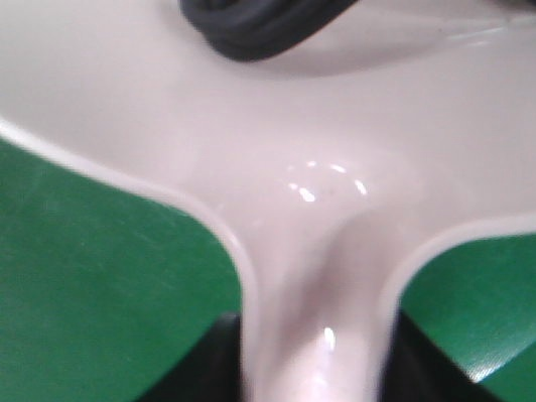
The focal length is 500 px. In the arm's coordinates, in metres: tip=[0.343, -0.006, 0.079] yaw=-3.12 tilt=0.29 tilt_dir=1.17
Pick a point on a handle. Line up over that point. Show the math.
Handle: pixel (312, 373)
Going straight down, the gripper lands at: (308, 343)
Gap right in the image ~ 0.002 m
Gap up in the image ~ 0.007 m (measured in the arm's xy plane; from this camera angle, the point appears below the landing spot)
Image right, in the arm's axes = (cos(yaw), sin(yaw)) = (cos(-3.12), sin(-3.12)) = (-1.000, -0.022)
Image up, in the arm's axes = (-sin(yaw), cos(yaw)) = (0.022, -1.000)
Move = gap right * image right + gap up * image up = 0.002 * (-1.000, -0.022) + 0.007 * (0.022, -1.000) = (-0.002, -0.007) m
Target = tip + move = (0.343, -0.006) + (-0.002, -0.007) = (0.341, -0.013) m
Distance to move = sqrt((-0.002)**2 + (-0.007)**2) = 0.007 m
Already lined up (within 0.02 m)? 0.007 < 0.02, so yes
